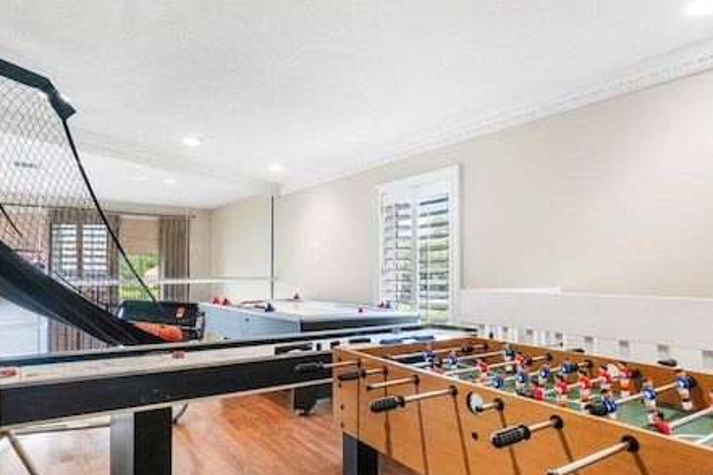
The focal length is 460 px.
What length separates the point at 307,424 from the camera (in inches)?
132

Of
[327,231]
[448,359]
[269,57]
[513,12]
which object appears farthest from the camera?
[327,231]

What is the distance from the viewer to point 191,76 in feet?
8.84

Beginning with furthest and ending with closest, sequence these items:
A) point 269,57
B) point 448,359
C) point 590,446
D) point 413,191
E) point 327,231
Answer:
1. point 327,231
2. point 413,191
3. point 269,57
4. point 448,359
5. point 590,446

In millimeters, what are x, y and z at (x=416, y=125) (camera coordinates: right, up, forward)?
(447, 845, 3529)

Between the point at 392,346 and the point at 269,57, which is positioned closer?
the point at 392,346

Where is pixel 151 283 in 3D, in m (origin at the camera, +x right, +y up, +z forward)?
(-2.22, -0.50, 4.87)

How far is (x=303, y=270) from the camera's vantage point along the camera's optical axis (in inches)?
206

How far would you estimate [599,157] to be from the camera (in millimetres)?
2671

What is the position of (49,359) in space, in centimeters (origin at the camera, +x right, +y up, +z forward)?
(-121, -48, 175)

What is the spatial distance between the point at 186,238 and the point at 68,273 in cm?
149

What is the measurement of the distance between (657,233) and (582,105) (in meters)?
0.85

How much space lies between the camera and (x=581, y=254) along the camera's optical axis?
2712 millimetres

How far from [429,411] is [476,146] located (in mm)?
2461

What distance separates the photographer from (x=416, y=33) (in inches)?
87.3

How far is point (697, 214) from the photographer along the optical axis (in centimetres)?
230

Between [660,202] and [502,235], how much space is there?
944mm

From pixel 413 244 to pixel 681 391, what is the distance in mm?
2612

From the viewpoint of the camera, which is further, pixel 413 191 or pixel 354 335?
pixel 413 191

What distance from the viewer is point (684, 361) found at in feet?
7.20

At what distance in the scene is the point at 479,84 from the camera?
280cm

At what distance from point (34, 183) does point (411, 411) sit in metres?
3.75

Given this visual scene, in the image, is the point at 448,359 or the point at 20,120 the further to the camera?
the point at 20,120
